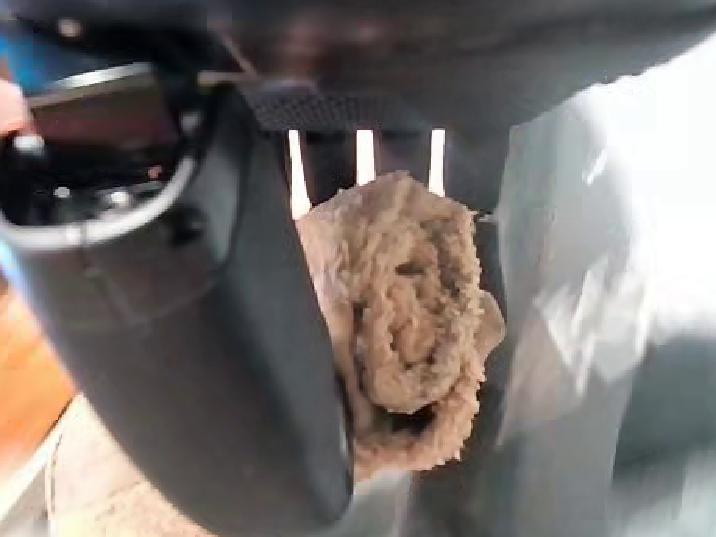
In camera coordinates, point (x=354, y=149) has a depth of 12 cm.
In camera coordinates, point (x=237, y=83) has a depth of 6 cm.
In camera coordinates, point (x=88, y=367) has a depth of 6 cm.
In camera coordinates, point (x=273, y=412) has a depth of 7 cm.
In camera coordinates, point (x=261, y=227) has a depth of 6 cm.
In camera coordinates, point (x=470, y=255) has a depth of 8 cm.
